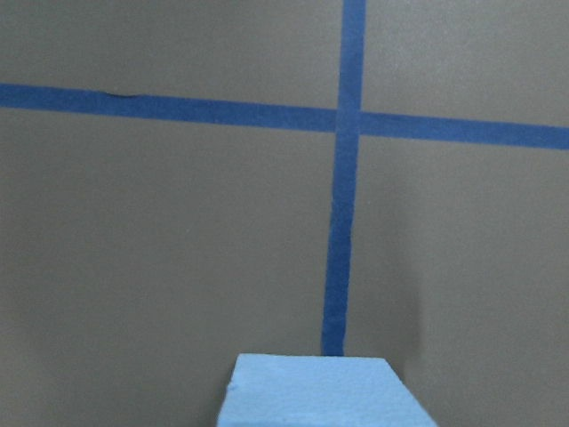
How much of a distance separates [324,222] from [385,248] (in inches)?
1.08

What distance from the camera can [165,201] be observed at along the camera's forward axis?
0.168 metres

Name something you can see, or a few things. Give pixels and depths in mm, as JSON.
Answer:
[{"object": "blue block", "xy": [316, 391], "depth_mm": 131}]

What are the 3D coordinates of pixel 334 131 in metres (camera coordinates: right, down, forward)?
(0.021, -0.033, 0.169)

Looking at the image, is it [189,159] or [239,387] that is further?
[189,159]

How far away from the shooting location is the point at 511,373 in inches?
6.68

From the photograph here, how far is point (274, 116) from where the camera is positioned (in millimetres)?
169

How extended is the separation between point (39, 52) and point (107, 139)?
0.149ft

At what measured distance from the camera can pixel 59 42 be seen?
0.553 feet

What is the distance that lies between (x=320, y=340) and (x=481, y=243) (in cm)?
7.8

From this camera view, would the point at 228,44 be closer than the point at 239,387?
No

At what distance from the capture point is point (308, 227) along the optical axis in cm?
16.9

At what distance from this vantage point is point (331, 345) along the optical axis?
168mm

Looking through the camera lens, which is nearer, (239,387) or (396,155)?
(239,387)

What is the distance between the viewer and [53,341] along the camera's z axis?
16.6cm

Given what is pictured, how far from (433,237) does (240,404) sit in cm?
10.1

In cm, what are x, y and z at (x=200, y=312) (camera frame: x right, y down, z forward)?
(-3.4, 4.1, 16.7)

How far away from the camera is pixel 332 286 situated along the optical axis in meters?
0.168
